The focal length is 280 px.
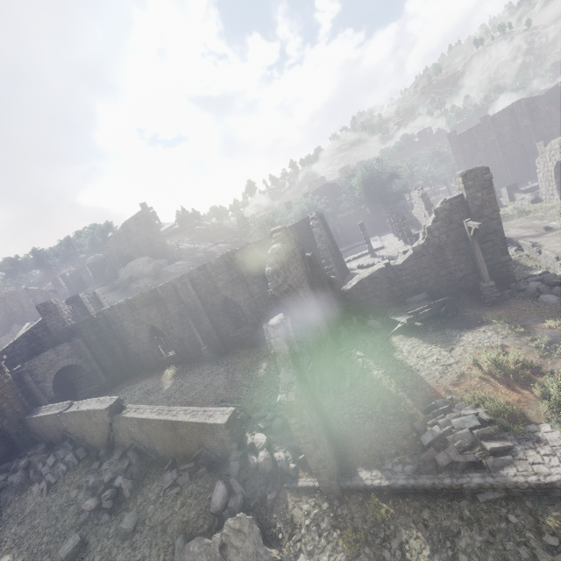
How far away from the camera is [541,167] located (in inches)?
1105

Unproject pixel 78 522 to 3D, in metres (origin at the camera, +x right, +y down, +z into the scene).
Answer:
(-8.59, 10.31, 11.93)

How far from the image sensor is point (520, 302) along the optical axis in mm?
14234

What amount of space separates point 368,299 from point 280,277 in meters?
9.50

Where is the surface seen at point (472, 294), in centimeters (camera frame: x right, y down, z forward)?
(1136, 85, 1656)

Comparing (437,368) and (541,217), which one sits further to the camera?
(541,217)

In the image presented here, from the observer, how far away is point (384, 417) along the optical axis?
10.7 m

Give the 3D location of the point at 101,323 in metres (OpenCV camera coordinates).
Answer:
(-15.63, 3.78, 24.45)

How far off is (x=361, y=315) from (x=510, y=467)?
37.4 ft

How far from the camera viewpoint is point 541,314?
41.7 feet

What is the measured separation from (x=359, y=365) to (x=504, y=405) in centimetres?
579

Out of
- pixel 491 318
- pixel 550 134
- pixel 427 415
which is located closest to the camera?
pixel 427 415

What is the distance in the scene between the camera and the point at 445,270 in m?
17.0

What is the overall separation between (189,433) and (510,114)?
60.9 m

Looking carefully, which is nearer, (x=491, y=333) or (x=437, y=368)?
(x=437, y=368)

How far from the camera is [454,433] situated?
8852mm

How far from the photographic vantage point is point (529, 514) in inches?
275

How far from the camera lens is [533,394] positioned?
9.11 metres

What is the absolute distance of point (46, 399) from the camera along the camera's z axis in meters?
19.9

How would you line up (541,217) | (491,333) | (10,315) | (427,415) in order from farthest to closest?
(10,315)
(541,217)
(491,333)
(427,415)

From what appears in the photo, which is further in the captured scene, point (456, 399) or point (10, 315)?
point (10, 315)

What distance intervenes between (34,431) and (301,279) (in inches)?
770

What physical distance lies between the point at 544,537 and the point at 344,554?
487 centimetres
